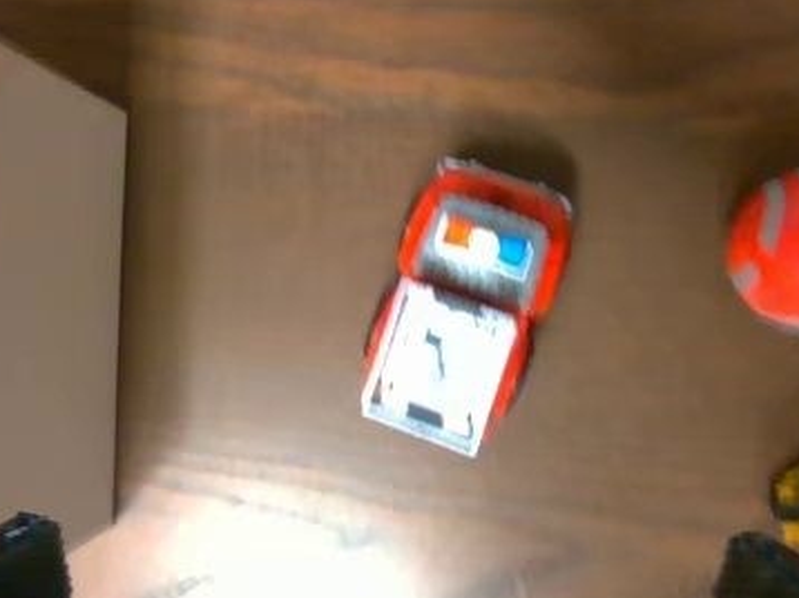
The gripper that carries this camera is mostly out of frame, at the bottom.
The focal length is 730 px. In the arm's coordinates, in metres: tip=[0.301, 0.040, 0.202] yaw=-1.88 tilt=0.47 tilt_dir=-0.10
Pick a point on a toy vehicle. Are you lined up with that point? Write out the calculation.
Toy vehicle: at (465, 306)
Spot straight below the gripper: (434, 434)
Offset right in the picture ≈ 0.010 m
Offset up in the picture ≈ 0.042 m
Picture right, in the arm's axes = (cos(yaw), sin(yaw)) = (cos(-1.88), sin(-1.88)) = (-0.304, -0.953)
Picture up, in the arm's axes = (-sin(yaw), cos(yaw)) = (0.953, -0.304)
Move = offset right · picture right + offset up · picture up = 0.010 · (-0.304, -0.953) + 0.042 · (0.953, -0.304) = (0.037, -0.022) m
Goal = tip + move = (0.301, 0.040) + (0.037, -0.022) = (0.338, 0.018) m
Distance to move = √(0.037² + (-0.022)²) = 0.043 m
Lined up (within 0.02 m)? 0.043 ≥ 0.02, so no
